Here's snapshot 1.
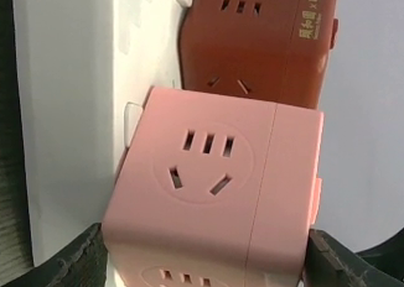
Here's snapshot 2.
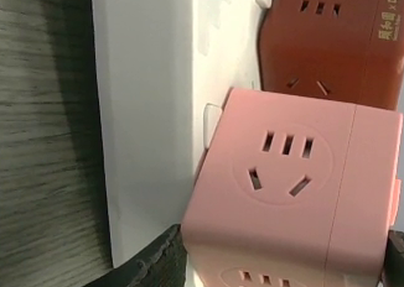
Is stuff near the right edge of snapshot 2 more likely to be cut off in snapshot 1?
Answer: no
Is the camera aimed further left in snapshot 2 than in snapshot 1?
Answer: yes
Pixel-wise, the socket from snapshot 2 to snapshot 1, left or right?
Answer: left
